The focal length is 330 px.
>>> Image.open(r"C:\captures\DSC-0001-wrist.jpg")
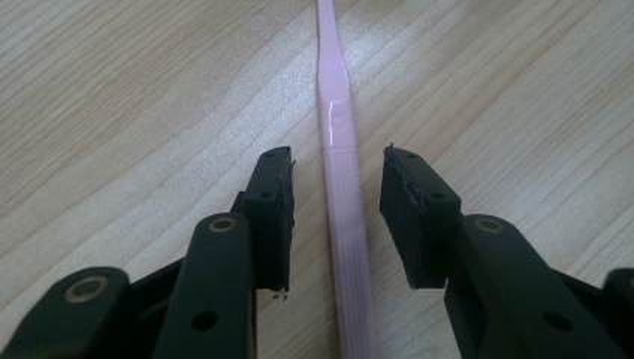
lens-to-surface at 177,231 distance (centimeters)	11.9
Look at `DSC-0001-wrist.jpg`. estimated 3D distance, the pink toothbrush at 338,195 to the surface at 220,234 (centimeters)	6.0
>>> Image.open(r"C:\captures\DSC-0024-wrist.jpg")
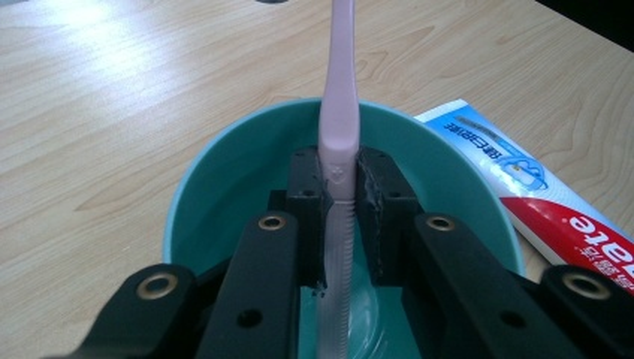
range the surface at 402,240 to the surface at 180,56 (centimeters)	24.2
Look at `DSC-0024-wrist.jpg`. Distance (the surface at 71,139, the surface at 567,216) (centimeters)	29.5
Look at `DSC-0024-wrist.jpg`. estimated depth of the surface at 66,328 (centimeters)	14.8
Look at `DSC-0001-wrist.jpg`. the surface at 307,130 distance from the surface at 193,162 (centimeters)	4.4
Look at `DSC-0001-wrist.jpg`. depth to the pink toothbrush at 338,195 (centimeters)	12.3
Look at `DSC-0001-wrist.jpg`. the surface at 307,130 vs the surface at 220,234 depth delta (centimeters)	5.3
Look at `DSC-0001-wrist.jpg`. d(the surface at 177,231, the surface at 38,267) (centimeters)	5.1
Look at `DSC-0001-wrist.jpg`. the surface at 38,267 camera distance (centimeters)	11.7
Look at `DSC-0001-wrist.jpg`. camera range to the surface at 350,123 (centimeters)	12.4
